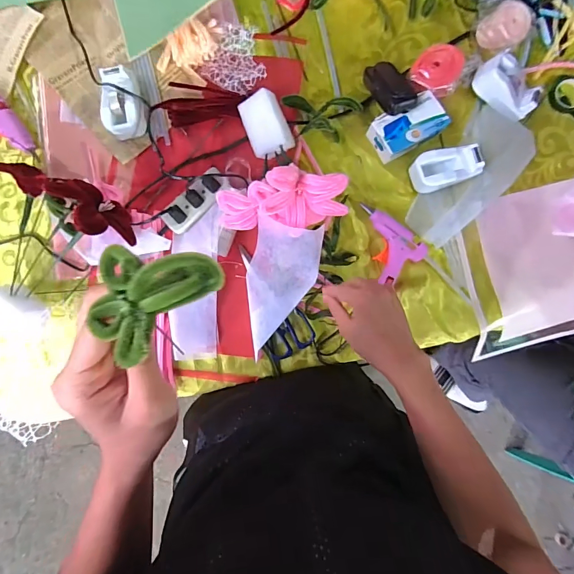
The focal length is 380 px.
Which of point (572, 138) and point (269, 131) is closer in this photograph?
point (269, 131)

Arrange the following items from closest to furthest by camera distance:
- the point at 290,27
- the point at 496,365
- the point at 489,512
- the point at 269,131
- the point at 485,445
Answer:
the point at 489,512, the point at 269,131, the point at 290,27, the point at 496,365, the point at 485,445

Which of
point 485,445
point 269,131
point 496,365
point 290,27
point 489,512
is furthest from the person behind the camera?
point 485,445

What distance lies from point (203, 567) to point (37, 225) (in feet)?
1.715

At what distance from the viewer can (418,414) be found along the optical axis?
39.5 cm

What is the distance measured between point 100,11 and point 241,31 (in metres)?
0.223

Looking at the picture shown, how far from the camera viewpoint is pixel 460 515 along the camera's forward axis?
1.242 feet

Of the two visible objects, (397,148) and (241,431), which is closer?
(241,431)

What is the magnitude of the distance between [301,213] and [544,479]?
1390 mm

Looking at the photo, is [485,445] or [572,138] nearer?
[572,138]

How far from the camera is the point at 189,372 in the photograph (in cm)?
55.6

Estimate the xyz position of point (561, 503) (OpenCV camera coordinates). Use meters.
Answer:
(0.906, 0.713, 1.344)

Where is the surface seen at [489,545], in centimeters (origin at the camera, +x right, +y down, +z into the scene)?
(18.3, 23.4, 36.9)

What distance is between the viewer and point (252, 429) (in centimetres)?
39.1

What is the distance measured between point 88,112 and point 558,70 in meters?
0.752

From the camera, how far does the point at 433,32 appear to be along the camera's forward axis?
0.590 metres

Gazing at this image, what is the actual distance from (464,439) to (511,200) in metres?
0.367

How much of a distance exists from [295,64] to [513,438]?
4.510 feet

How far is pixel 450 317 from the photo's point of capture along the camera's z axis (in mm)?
607

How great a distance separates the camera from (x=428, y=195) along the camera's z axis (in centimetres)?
62.5

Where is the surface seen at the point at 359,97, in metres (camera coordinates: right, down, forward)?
(0.116, -0.310, 0.598)

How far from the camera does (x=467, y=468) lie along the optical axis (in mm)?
380

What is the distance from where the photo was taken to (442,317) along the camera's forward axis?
0.591 m
